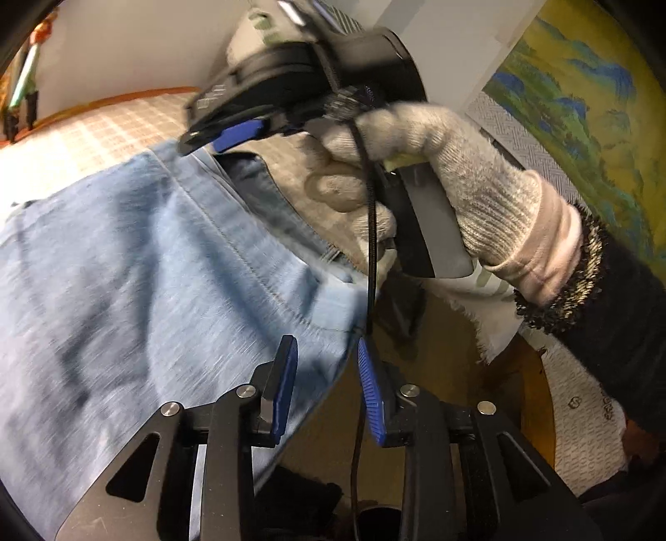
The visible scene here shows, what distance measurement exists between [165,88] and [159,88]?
1.7 cm

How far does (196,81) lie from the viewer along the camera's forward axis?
47.1 centimetres

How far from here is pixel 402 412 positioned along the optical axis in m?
0.07

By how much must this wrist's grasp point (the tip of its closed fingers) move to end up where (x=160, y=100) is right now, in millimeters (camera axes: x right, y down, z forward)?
(-344, -394, 215)

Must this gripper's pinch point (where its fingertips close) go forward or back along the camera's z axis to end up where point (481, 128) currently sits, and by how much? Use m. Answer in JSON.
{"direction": "forward", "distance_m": 0.844}

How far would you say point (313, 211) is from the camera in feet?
1.00

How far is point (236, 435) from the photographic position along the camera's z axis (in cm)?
5.7

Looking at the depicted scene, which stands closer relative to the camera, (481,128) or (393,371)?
(393,371)

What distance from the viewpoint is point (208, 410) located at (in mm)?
71

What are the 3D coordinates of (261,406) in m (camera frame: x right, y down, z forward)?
(-0.021, 0.042, 0.072)

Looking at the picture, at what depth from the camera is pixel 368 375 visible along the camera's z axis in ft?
0.30

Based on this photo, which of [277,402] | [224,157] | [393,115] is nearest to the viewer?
[277,402]

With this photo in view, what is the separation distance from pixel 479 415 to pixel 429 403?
0.02 meters

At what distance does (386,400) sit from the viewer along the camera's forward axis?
73 mm

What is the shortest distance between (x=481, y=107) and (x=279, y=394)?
1.45 meters

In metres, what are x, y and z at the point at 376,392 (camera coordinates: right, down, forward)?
(0.016, 0.040, 0.079)

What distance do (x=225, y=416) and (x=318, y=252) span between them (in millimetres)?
201

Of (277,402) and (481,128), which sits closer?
(277,402)

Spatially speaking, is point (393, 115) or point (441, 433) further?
point (393, 115)

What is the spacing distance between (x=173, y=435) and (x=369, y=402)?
0.07m

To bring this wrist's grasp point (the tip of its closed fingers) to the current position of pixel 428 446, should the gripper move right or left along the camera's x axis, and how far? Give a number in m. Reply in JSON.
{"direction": "right", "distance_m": 0.027}

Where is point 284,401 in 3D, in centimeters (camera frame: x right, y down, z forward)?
(-1.5, 4.3, 7.9)

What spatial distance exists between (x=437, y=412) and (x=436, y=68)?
1.44 meters

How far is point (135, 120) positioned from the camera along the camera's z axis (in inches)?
10.88

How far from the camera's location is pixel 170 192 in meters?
0.18

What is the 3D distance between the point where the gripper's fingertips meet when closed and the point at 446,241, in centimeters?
9.2

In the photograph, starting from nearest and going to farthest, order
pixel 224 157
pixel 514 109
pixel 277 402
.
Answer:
pixel 277 402, pixel 224 157, pixel 514 109
